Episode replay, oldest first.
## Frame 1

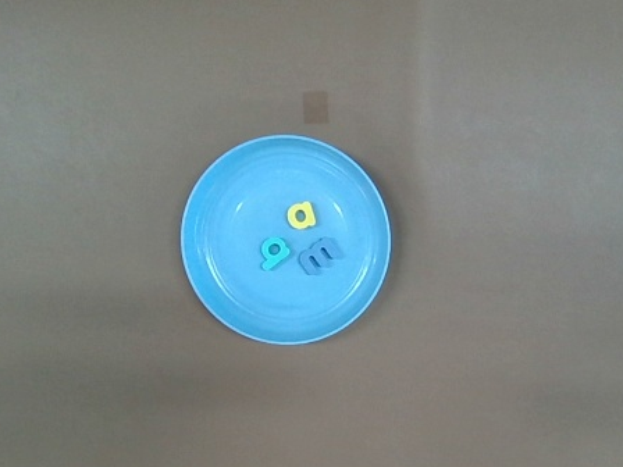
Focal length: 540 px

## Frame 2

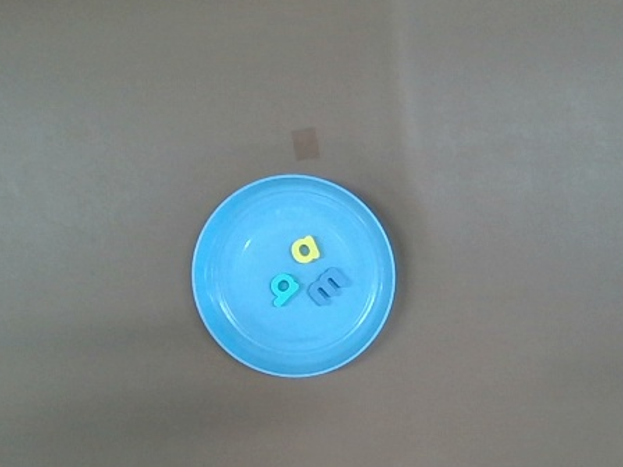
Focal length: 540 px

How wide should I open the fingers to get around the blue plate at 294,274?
20.1 cm
